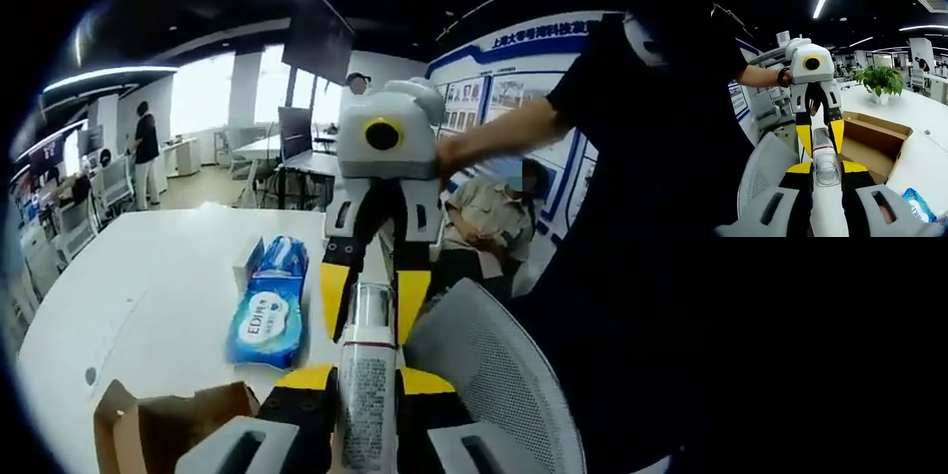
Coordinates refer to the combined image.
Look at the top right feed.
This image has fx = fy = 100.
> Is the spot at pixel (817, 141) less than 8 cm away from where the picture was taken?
no
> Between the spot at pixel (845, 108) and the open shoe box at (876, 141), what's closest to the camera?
The open shoe box at (876, 141) is the nearer one.
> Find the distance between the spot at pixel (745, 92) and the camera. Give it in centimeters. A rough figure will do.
Around 167 cm.
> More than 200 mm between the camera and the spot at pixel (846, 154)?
yes
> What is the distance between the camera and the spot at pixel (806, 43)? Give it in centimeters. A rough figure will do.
About 15 cm from the camera.
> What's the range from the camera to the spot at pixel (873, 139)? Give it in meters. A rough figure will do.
Maybe 0.37 m.
